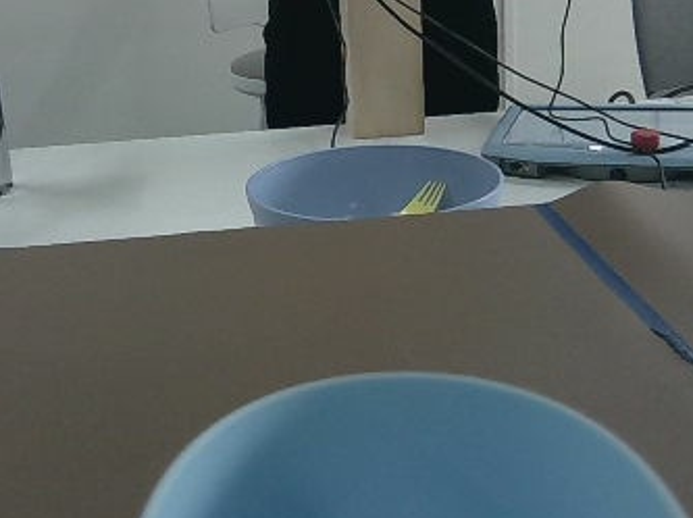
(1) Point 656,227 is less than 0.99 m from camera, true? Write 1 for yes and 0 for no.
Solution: 1
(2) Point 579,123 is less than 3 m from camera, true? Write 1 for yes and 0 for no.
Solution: 1
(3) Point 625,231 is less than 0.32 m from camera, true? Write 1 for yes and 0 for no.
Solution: 0
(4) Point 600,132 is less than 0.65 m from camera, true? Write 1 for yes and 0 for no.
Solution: 0
